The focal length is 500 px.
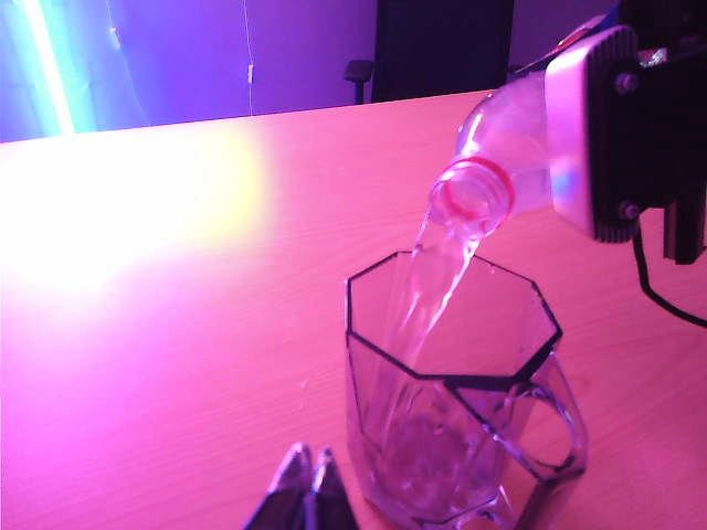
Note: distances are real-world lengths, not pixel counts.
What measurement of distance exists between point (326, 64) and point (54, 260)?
164.3cm

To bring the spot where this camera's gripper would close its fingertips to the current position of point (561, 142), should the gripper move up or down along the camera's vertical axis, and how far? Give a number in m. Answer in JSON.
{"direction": "up", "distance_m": 0.085}

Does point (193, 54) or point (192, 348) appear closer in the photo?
point (192, 348)

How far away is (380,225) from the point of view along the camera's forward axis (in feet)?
1.484

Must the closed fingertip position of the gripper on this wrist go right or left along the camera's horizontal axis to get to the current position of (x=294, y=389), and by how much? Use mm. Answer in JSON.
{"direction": "left", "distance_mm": 30}

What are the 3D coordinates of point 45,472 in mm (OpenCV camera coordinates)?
(-151, 98, 240)

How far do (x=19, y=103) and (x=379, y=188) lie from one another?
4.906 ft

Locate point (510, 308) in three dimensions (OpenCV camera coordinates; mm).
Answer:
(62, 18, 210)

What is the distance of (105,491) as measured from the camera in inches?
9.14

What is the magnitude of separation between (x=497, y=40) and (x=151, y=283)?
1.609m

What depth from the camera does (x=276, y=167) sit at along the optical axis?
0.556 m

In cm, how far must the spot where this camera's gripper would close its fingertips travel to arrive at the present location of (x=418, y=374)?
7.2

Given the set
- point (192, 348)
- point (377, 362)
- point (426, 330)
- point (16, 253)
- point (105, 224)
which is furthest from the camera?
point (105, 224)

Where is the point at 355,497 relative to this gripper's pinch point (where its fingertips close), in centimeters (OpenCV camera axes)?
(0.6, 6.9, 13.7)

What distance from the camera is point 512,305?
0.209 metres

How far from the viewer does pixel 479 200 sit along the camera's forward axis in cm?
20.1

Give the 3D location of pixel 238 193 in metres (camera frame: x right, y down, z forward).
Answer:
(-0.124, -0.072, 0.499)

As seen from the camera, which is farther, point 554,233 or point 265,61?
point 265,61

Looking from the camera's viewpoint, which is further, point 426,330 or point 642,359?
point 642,359

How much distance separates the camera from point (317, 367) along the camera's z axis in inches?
11.86

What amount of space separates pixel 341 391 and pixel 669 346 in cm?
21.6

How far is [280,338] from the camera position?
1.059 ft

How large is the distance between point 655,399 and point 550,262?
5.74 inches

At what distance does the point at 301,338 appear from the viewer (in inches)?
12.73

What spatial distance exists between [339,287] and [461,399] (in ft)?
0.725

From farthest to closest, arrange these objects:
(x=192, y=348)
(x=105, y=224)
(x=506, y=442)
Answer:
(x=105, y=224) → (x=192, y=348) → (x=506, y=442)

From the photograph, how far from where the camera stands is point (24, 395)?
0.278 meters
